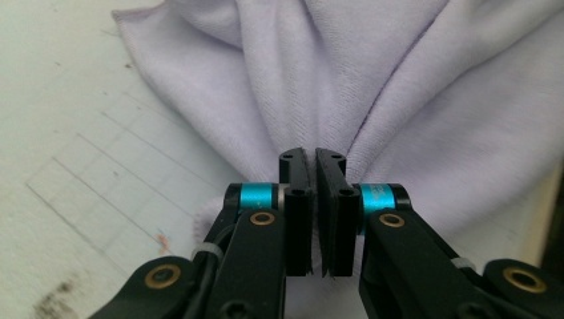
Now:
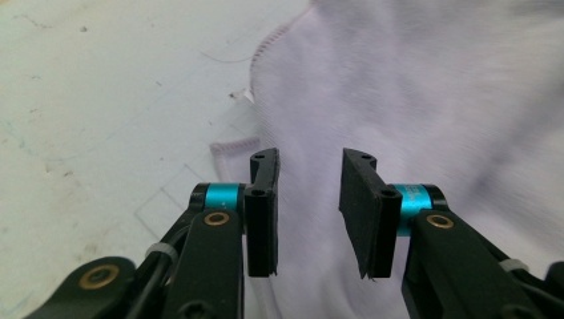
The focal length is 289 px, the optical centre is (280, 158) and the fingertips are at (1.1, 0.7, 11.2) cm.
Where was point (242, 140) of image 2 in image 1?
[134, 104]
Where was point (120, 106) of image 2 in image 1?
[18, 89]
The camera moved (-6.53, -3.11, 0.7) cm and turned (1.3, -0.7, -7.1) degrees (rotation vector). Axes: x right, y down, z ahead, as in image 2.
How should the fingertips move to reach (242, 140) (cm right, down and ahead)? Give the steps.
Match in image 1: (134, 104)
Lens distortion: small
With the camera's turn undone = (134, 104) rotated by (-1.3, 0.7, 7.1) degrees = (146, 94)
Parallax in x = 146 − 242 = -96 px
Pixels from centre = 146 − 280 = -134 px
Depth = (focal length × move right − pixels from centre × move ahead) / parallax = (289 × (-6.53) − (-134) × 0.7) / (-96) = (-1887.17 − (-93.8)) / (-96) = -1793.37 / (-96) = 18.7 cm
Right of the camera = (x − centre x) × depth / focal length = (242 − 280) × 18.7 / 289 = -2.5 cm
Down from the camera = (y − centre y) × depth / focal length = (140 − 158) × 18.7 / 289 = -1.2 cm
Offset = (right, down, depth) − fingertips = (-2.5, -1.2, 18.7) − (1.1, 0.7, 11.2) = (-3.6, -1.9, 7.5) cm
Between the fingers? no
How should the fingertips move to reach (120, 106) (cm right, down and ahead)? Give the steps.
Match in image 1: (18, 89)
Lens distortion: small
With the camera's turn undone = (18, 89) rotated by (-1.3, 0.7, 7.1) degrees = (36, 66)
Parallax in x = 36 − 120 = -84 px
Pixels from centre = 36 − 280 = -244 px
Depth = (focal length × move right − pixels from centre × move ahead) / parallax = (289 × (-6.53) − (-244) × 0.7) / (-84) = (-1887.17 − (-170.8)) / (-84) = -1716.37 / (-84) = 20.4 cm
Right of the camera ≈ -11.4 cm
Down from the camera ≈ -3.7 cm
Offset = (right, down, depth) − fingertips = (-11.4, -3.7, 20.4) − (1.1, 0.7, 11.2) = (-12.5, -4.4, 9.2) cm
Between the fingers? no
